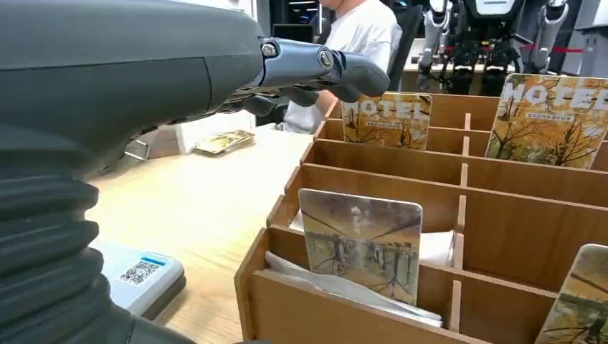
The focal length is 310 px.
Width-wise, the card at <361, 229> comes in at 5.2 centimetres.
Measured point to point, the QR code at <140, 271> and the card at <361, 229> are 16.8 centimetres apart.
